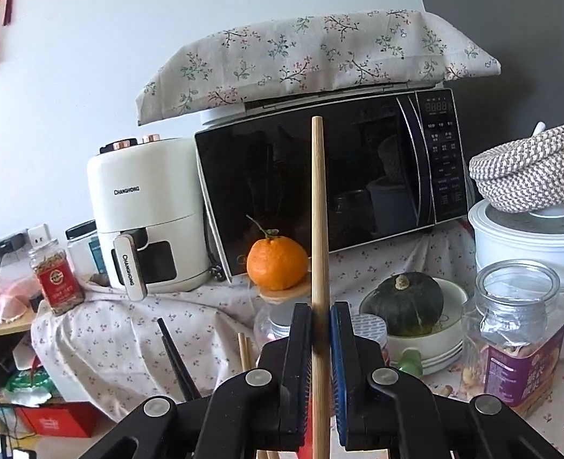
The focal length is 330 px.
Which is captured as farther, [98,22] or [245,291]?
[98,22]

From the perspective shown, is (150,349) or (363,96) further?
(150,349)

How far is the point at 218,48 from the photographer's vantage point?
1.447 feet

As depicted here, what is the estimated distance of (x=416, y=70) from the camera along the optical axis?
457 mm

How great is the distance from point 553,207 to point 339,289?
1.279 ft

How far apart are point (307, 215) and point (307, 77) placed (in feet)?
0.715

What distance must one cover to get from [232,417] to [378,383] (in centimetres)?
3.5

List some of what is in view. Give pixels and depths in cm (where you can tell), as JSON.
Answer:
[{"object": "bowl", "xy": [453, 315], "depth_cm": 38.0}, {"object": "wooden chopstick", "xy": [318, 227], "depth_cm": 15.3}, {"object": "white cooker", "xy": [552, 259], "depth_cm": 25.7}, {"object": "microwave", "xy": [332, 184]}]

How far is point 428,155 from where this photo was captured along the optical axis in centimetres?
51.1

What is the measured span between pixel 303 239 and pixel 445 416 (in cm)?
48.4

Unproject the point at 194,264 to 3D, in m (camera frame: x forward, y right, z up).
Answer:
(0.616, -0.168, -0.066)

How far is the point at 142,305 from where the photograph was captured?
0.582 meters

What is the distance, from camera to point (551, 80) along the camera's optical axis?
0.402m

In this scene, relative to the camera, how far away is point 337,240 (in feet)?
1.812

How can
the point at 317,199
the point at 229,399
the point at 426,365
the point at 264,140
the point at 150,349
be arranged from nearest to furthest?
the point at 229,399 < the point at 317,199 < the point at 426,365 < the point at 264,140 < the point at 150,349

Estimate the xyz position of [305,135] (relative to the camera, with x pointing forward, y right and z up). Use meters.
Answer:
(0.498, 0.035, 0.145)

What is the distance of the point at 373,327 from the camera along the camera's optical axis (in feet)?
1.066

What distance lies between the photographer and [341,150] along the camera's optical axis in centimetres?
51.0
